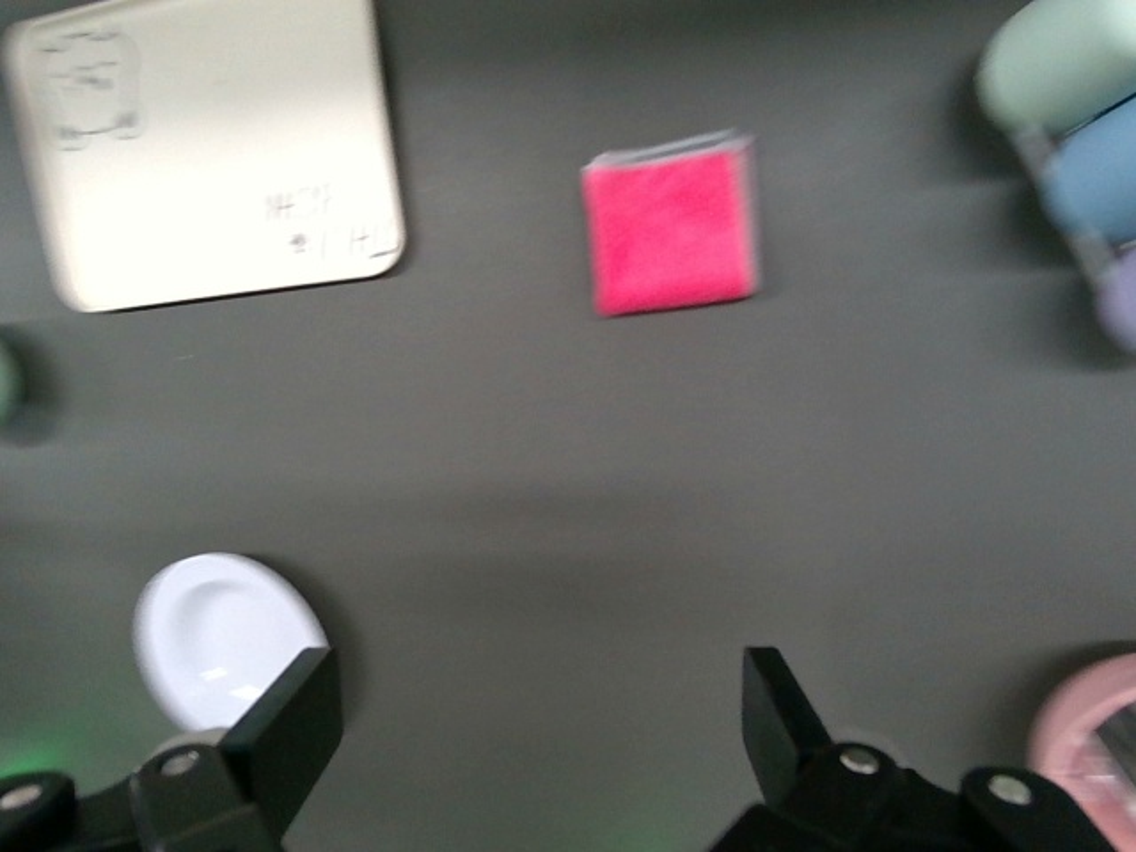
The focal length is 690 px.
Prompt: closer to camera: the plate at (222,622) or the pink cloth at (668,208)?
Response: The pink cloth

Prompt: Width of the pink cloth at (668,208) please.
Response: 12.1 centimeters

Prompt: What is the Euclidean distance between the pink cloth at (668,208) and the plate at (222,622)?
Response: 61.3 centimeters

